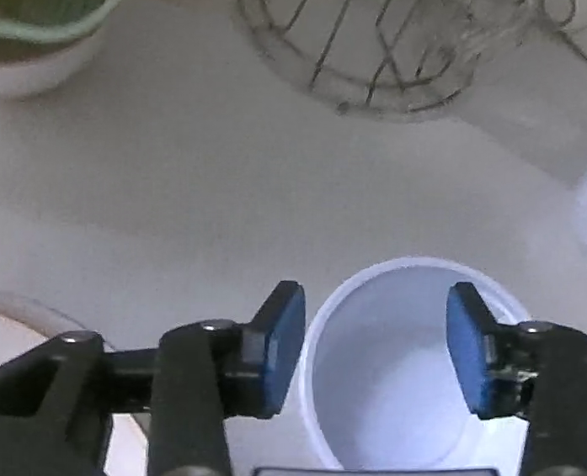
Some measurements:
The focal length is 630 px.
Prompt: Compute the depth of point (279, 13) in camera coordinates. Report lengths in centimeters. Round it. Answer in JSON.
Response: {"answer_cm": 39}

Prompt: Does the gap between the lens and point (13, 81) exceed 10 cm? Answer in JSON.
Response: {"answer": true}

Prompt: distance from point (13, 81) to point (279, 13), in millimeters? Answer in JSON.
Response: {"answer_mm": 181}

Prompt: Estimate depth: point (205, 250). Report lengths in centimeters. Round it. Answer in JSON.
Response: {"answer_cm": 31}

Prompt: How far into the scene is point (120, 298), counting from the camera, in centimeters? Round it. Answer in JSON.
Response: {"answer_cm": 29}

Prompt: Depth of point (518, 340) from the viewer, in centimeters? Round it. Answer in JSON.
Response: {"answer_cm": 11}

